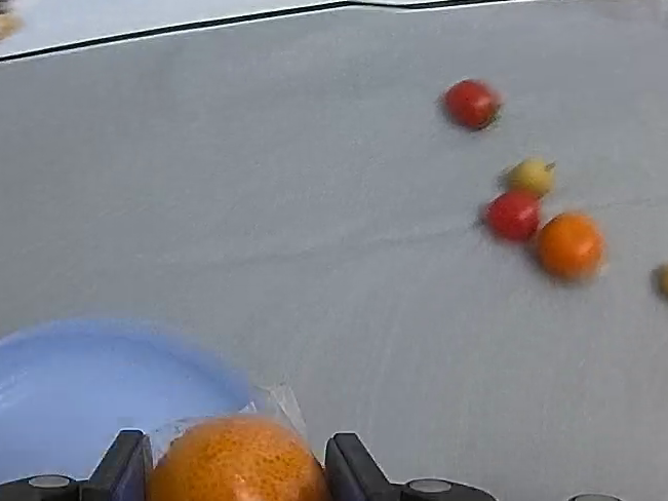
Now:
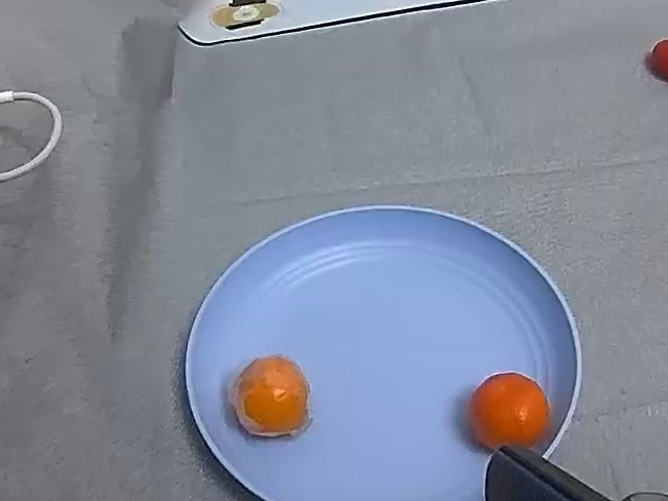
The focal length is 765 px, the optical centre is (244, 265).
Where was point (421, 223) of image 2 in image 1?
[139, 341]
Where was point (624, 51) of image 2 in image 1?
[418, 89]
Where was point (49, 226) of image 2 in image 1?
out of view
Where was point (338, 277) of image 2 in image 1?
[42, 407]
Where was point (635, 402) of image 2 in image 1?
out of view
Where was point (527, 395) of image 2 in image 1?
out of view
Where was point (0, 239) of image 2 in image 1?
out of view
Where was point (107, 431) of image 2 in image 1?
out of view
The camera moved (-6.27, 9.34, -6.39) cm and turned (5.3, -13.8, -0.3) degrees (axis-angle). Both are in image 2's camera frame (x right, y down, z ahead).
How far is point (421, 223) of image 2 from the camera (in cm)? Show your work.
In image 1: (139, 341)
Lens distortion: small
With the camera's turn undone = (139, 341) rotated by (-5.3, 13.8, 0.3) degrees = (324, 413)
Parallax in y = 413 − 223 = 190 px
Pixels from centre = 413 − 265 = 148 px
Depth = (focal length × move down − pixels from centre × move ahead) ÷ parallax = (765 × 9.34 − 148 × (-6.39)) ÷ 190 = (7145.1 − (-945.72)) ÷ 190 = 8090.82 ÷ 190 = 42.6 cm
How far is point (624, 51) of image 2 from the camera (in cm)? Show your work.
In image 1: (418, 89)
Lens distortion: too large to triangulate
Estimated depth ≈ 53.0 cm
